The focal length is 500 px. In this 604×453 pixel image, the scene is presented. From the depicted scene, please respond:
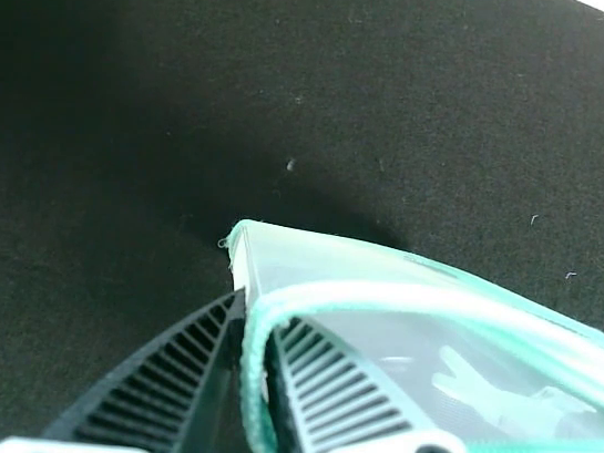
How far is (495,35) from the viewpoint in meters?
0.285

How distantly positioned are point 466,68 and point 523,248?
0.106 meters

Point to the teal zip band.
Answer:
[387, 296]

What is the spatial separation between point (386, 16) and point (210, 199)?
0.137m

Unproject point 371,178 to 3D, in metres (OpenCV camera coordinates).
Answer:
(0.037, -0.026, 0.271)

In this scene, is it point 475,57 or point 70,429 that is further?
point 475,57

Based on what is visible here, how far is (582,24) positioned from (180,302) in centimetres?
27.6

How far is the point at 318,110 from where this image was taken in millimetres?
266

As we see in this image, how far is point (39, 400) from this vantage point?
0.237 m

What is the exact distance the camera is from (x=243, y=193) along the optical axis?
26.0 cm

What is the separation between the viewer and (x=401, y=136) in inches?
10.80

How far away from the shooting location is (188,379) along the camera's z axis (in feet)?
0.320

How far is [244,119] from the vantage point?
0.259 m

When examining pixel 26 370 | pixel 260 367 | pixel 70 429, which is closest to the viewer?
pixel 70 429

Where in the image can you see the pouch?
(420, 332)

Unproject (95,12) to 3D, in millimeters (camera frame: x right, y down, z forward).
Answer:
(-101, -105, 244)

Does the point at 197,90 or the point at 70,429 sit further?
the point at 197,90

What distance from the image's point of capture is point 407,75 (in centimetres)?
27.5

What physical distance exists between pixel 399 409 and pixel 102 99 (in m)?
0.215
